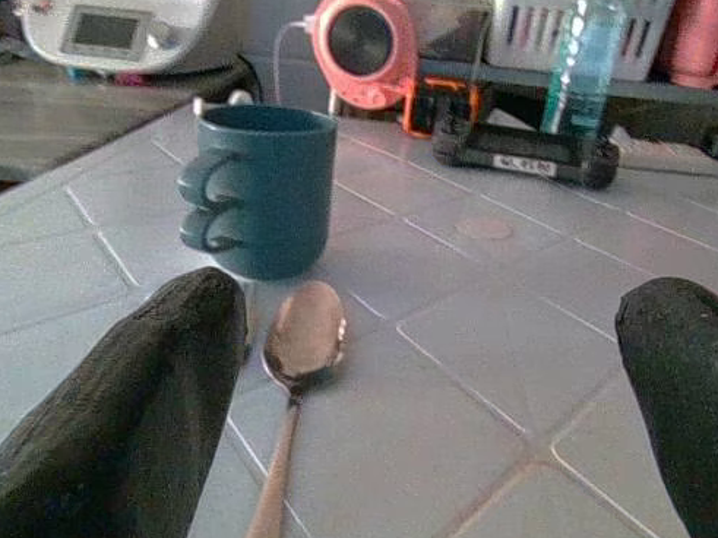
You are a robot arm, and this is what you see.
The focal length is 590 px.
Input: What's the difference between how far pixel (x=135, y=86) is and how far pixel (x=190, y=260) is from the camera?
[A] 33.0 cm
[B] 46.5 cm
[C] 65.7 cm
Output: B
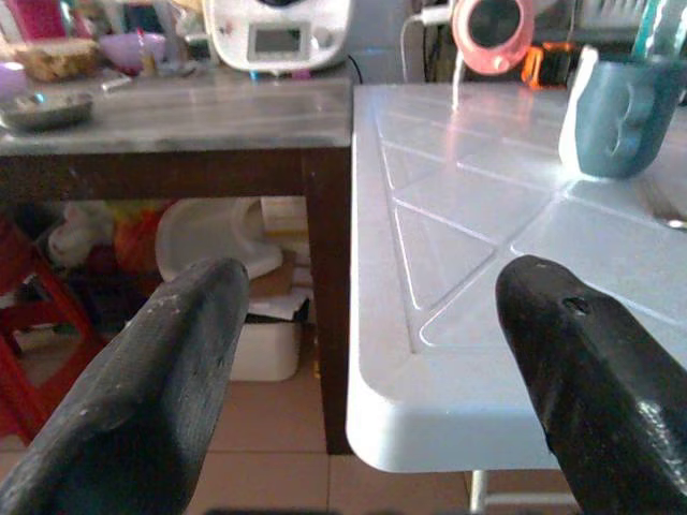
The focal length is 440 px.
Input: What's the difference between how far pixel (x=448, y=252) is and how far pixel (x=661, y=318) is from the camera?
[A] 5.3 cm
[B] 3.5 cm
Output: A
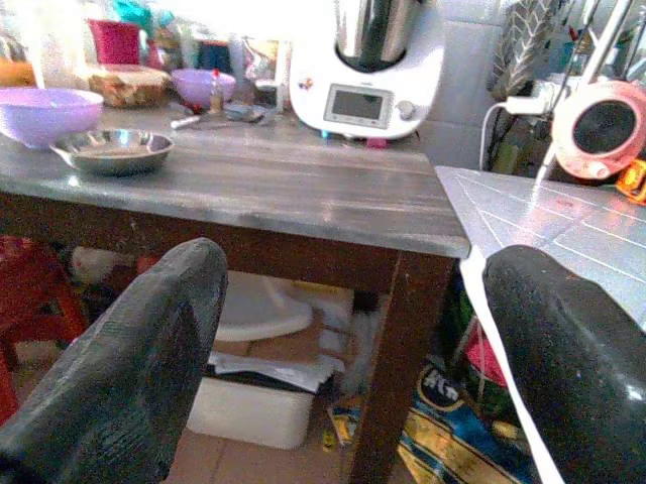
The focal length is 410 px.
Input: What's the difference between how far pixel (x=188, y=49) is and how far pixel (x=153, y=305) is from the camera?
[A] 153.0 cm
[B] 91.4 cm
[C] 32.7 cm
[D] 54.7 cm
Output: B
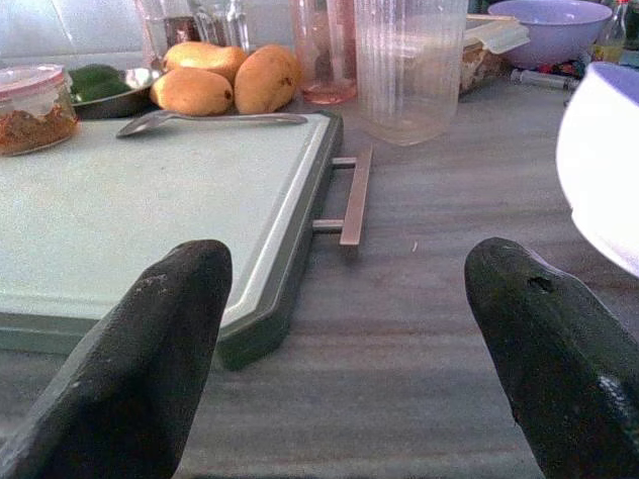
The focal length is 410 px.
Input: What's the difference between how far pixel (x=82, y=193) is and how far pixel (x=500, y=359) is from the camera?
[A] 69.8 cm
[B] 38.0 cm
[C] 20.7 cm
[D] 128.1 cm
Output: C
